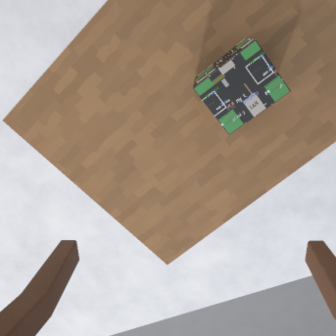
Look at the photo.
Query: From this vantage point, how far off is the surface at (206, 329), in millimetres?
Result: ~1581mm.
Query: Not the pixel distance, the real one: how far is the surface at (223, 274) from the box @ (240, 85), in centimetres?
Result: ~28.7cm.
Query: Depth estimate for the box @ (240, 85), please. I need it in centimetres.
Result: ~27.0cm.
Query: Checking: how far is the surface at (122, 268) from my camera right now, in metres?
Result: ~0.464m.
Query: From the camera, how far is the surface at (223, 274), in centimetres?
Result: ~44.9cm.
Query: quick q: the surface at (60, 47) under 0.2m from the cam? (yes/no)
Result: No.
